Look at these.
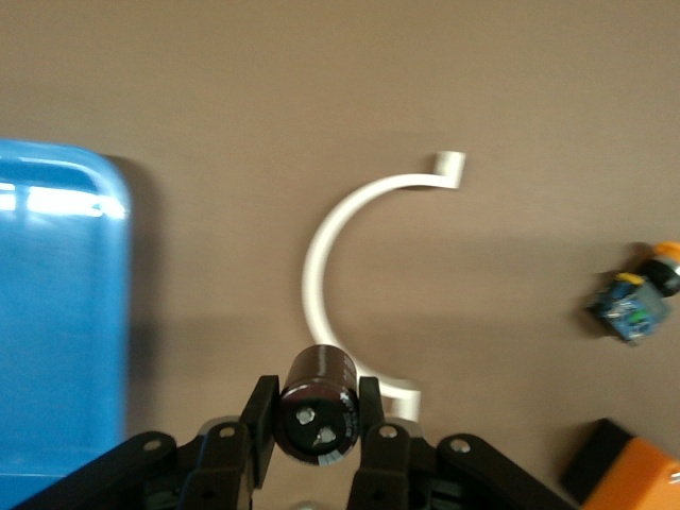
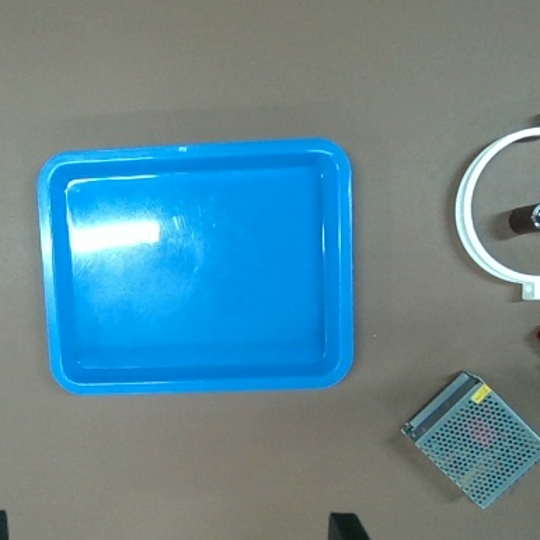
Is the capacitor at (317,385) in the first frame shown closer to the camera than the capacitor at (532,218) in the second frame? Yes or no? yes
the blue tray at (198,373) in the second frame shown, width 33.3 centimeters
